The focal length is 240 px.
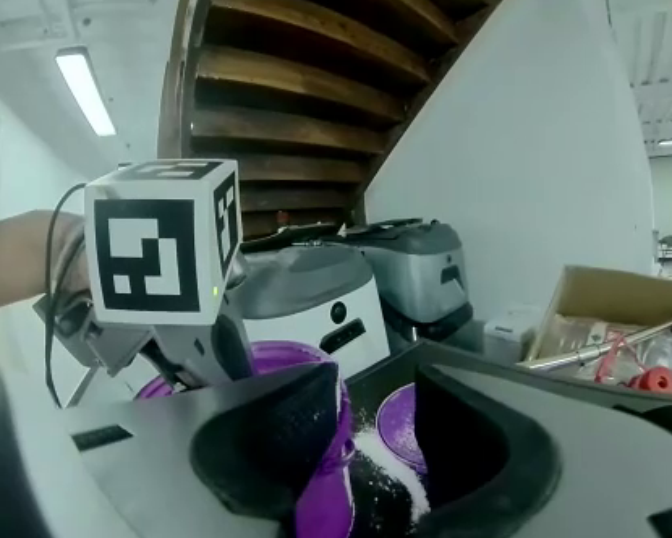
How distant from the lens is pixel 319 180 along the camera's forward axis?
5.192 ft

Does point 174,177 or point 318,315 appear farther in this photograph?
point 318,315

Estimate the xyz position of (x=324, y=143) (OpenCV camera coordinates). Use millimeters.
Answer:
(-80, -716, 1303)

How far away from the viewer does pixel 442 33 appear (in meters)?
0.835

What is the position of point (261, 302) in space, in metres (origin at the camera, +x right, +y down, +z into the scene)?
(-0.151, 0.068, 0.497)

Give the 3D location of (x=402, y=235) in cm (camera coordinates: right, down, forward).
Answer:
(27.9, -13.9, 99.5)

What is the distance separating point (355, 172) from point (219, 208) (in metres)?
1.745

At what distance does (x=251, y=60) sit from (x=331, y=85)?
1.319ft

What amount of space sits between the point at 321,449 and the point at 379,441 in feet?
0.812

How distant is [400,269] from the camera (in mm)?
996

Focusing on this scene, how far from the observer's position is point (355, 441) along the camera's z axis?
287mm

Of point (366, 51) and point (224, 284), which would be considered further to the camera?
point (366, 51)

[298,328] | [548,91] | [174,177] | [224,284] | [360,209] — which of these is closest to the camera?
[174,177]

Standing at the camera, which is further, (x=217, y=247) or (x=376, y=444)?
(x=376, y=444)

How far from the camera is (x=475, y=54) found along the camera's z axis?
879 mm

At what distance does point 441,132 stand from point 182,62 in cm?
145.5

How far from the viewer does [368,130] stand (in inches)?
57.06

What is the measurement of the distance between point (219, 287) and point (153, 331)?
42 millimetres

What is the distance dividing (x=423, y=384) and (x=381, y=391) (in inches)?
13.19

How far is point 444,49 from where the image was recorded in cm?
96.1

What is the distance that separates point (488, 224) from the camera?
1.122 m

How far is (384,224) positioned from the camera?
3.645ft

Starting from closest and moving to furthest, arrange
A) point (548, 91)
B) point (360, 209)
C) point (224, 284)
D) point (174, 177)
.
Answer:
point (174, 177) → point (224, 284) → point (548, 91) → point (360, 209)
